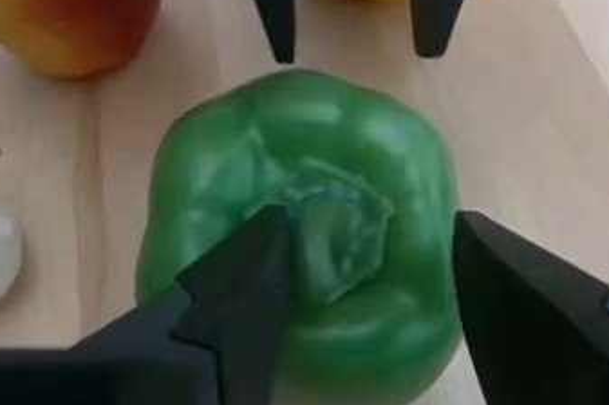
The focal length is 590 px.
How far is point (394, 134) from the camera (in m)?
0.123
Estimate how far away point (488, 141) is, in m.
0.208
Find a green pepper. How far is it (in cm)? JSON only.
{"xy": [308, 143], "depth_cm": 12.2}
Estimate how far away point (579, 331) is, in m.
0.064
